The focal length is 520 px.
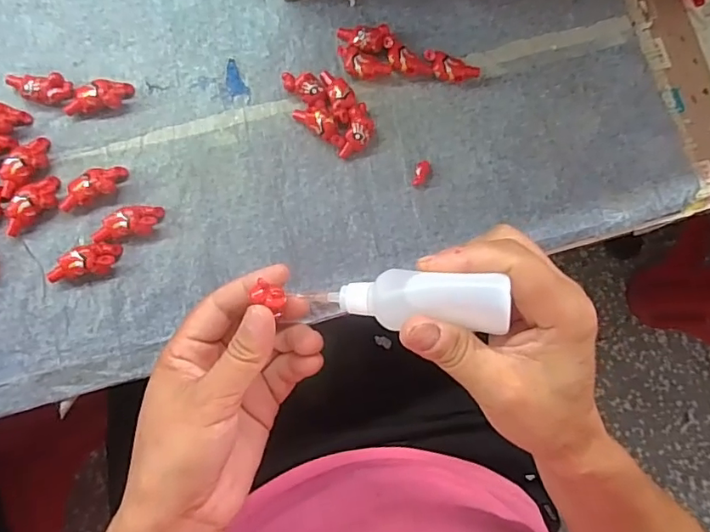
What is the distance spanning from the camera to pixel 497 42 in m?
0.361

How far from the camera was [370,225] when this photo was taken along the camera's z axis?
0.341m

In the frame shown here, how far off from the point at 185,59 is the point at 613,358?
103.3 cm

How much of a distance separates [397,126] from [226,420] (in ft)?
0.703

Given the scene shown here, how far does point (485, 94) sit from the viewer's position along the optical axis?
357mm

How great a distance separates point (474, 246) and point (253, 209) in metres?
0.157

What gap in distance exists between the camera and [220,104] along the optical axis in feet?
1.112

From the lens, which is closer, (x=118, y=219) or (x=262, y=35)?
(x=118, y=219)

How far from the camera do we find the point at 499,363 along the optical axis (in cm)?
24.3

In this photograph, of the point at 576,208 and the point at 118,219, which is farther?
the point at 576,208

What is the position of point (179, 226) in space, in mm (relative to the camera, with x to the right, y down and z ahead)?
(-113, -27, 331)

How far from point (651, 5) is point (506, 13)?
0.111 meters

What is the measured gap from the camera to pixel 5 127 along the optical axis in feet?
1.038

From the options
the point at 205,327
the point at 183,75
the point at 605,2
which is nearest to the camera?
the point at 205,327

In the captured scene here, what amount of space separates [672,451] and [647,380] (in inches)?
5.60

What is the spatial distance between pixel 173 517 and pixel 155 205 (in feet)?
0.588

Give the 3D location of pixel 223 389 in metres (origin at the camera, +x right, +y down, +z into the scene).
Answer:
(-0.066, 0.060, 0.265)

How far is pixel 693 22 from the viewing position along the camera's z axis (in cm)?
37.5

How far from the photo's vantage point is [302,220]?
338 millimetres

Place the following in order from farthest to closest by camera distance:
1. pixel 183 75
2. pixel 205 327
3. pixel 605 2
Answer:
pixel 605 2 → pixel 183 75 → pixel 205 327

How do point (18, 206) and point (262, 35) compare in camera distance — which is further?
point (262, 35)

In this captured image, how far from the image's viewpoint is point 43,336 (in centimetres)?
31.6

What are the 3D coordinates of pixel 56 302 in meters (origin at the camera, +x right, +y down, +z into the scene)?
(-0.183, 0.021, 0.319)
